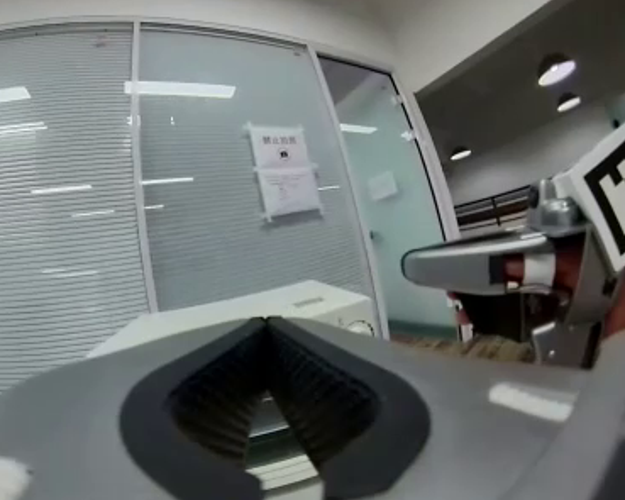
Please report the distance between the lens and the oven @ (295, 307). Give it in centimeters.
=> I'd estimate 41.0 centimeters.
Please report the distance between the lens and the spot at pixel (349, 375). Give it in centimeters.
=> I'd estimate 7.4 centimeters.
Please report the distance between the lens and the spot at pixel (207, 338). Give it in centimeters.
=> I'd estimate 9.2 centimeters.
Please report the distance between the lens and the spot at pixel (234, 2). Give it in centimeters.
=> I'd estimate 106.4 centimeters.
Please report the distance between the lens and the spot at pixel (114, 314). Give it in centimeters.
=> I'd estimate 73.9 centimeters.
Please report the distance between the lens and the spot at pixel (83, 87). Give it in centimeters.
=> I'd estimate 64.9 centimeters.
